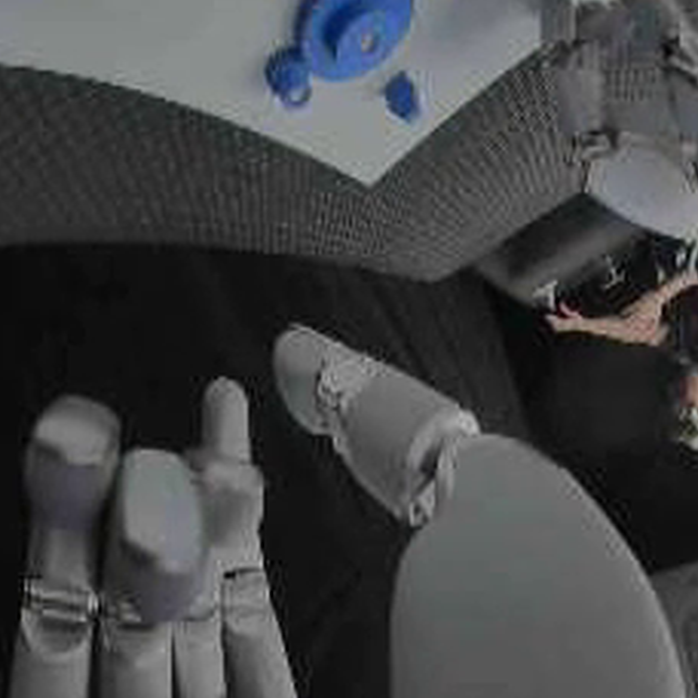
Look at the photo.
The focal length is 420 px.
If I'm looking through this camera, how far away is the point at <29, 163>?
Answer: About 163 millimeters
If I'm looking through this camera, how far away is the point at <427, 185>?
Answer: About 430 millimeters
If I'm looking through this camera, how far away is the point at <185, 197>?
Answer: About 261 millimeters
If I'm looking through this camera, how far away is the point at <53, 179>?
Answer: About 181 millimeters
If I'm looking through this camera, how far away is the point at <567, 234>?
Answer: About 1530 millimeters
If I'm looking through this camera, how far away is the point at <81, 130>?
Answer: About 170 millimeters
